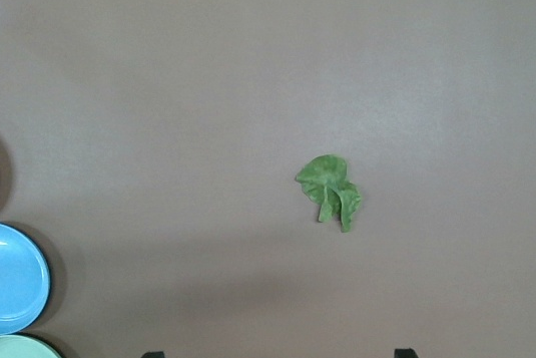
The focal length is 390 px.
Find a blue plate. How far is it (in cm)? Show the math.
Pixel: (16, 270)
Edge pixels: (17, 230), (17, 331)
Apparent span = 331 − 230 = 101 px
Actual span ≈ 17.8 cm
Depth = focal length × actual span / apparent span = 390 × 17.8 / 101 = 68.7 cm
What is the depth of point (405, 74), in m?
0.62
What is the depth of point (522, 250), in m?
0.65
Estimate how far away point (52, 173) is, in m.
0.66
